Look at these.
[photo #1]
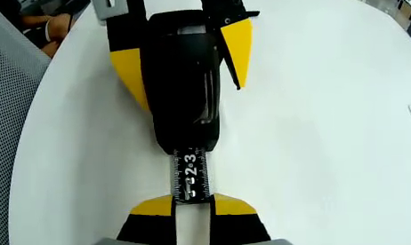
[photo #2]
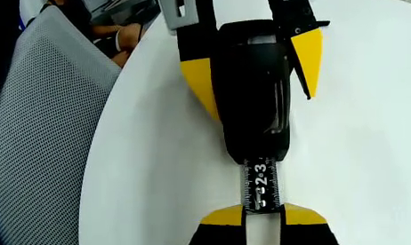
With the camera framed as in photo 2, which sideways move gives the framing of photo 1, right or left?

Right

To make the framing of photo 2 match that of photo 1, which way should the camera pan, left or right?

Right

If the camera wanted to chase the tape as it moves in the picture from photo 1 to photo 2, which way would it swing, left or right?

Right

